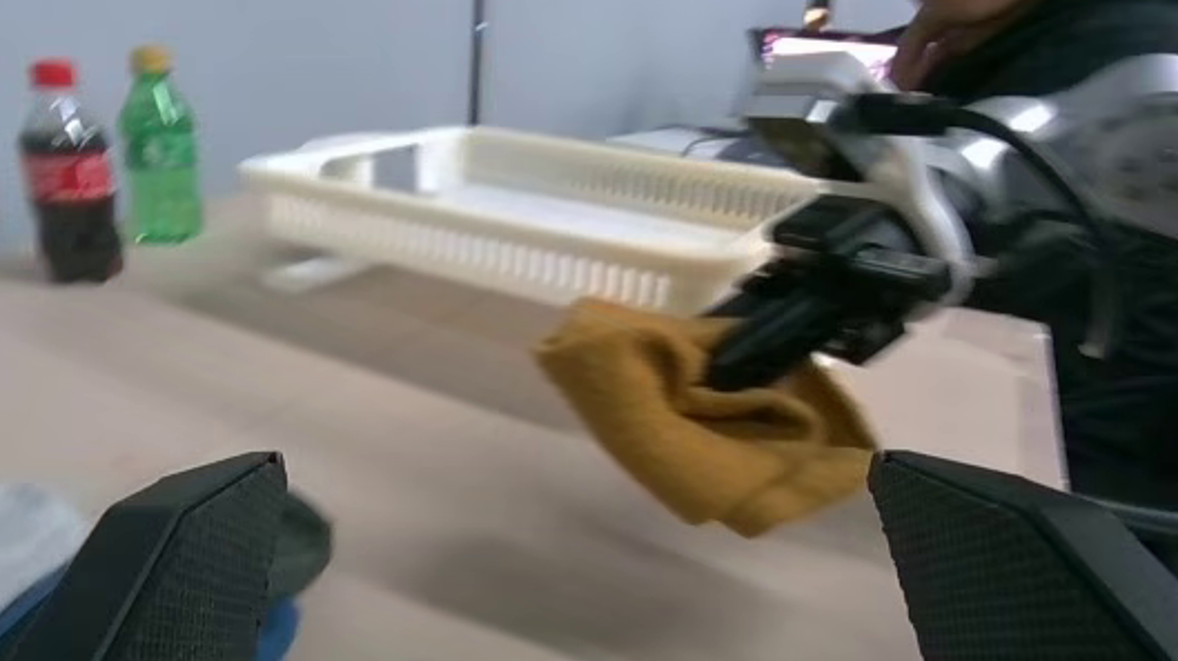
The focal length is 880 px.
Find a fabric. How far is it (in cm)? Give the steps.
Pixel: (749, 461)
Edges: (587, 301), (821, 506)
Span in the image = √((821 − 587)² + (506 − 301)²) = 311 px
Real span ≈ 10.9 cm
Depth = focal length × real span / span in the image = 880 × 10.9 / 311 = 30.8 cm
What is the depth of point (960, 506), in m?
0.080
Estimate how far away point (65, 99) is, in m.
0.593
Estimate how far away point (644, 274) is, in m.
0.435
